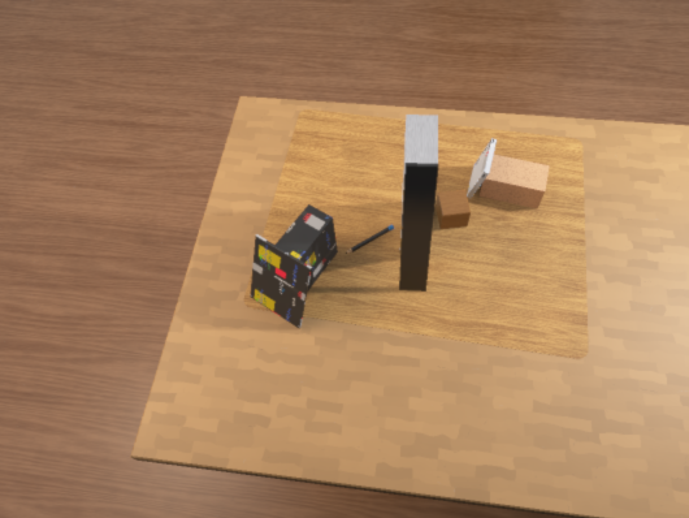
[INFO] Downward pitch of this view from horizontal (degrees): 62°
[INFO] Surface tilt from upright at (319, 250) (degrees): 0°
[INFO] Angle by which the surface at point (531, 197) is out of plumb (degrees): 0°
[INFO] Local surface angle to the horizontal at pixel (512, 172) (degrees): 0°
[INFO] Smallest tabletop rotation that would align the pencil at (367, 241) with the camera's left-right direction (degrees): 31°
